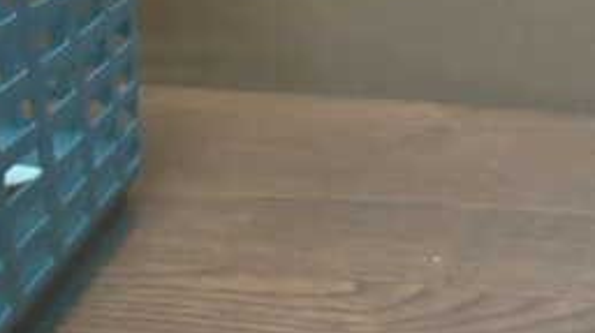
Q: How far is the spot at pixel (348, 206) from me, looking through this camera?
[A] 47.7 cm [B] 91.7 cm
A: A
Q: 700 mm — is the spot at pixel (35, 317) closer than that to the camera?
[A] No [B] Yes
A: B
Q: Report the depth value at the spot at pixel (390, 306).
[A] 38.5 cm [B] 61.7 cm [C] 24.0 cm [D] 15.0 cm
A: A
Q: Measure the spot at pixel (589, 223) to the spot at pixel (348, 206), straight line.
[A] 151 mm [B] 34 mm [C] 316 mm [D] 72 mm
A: A
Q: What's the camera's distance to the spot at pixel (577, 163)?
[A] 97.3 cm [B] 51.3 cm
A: B
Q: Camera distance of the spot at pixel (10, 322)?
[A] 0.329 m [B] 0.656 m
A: A
